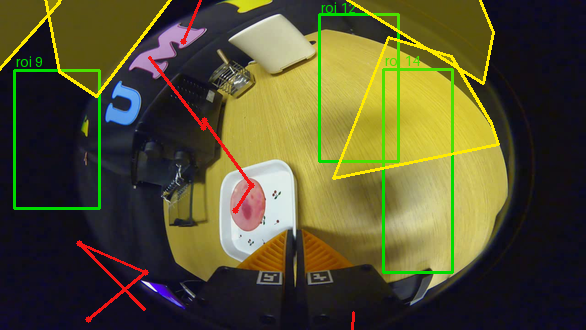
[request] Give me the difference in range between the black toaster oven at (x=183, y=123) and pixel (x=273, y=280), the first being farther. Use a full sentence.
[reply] Measured from the camera, the black toaster oven at (x=183, y=123) sits behind pixel (x=273, y=280) by 6.2 inches.
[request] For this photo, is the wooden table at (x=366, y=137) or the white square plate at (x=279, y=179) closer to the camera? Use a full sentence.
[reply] Measured from the camera, the closer of the wooden table at (x=366, y=137) and the white square plate at (x=279, y=179) is the wooden table.
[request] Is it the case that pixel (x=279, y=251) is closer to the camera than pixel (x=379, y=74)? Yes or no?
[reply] Yes.
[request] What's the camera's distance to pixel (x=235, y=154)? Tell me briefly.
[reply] The depth of pixel (x=235, y=154) is 10.4 inches.
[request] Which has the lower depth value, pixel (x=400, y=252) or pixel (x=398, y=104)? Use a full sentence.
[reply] Of the two, pixel (x=400, y=252) and pixel (x=398, y=104), the one nearest the camera is pixel (x=400, y=252).
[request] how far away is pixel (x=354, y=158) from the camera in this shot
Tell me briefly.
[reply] From the lens, pixel (x=354, y=158) is about 6.1 inches away.
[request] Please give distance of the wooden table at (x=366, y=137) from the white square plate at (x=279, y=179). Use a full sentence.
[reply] The vector from the wooden table at (x=366, y=137) to the white square plate at (x=279, y=179) has a length of 4.8 inches.
